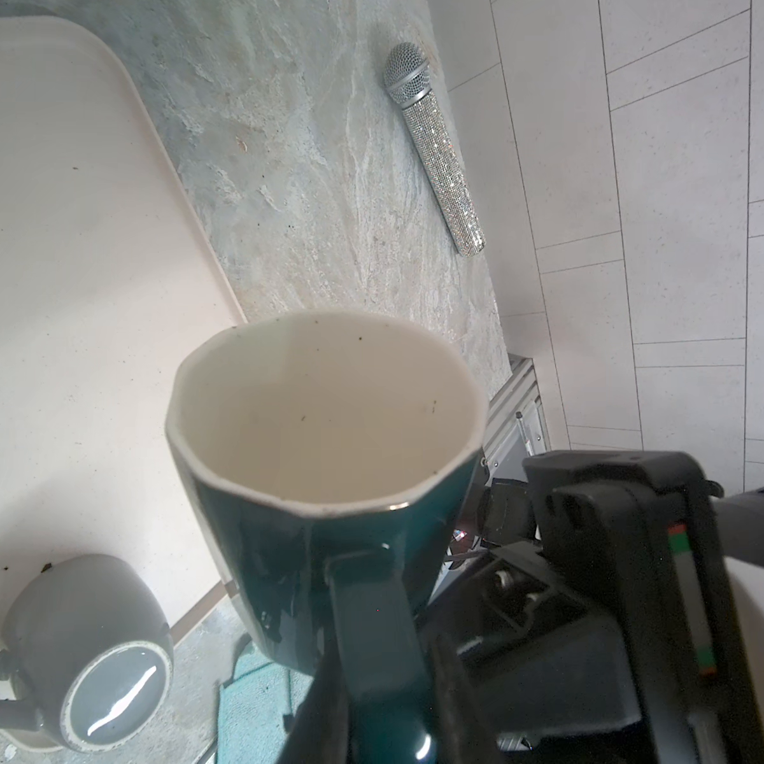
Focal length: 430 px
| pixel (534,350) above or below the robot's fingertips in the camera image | above |
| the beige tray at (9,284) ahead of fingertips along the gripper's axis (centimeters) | 20 |
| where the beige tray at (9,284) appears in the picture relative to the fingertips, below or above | above |
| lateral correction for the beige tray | left |
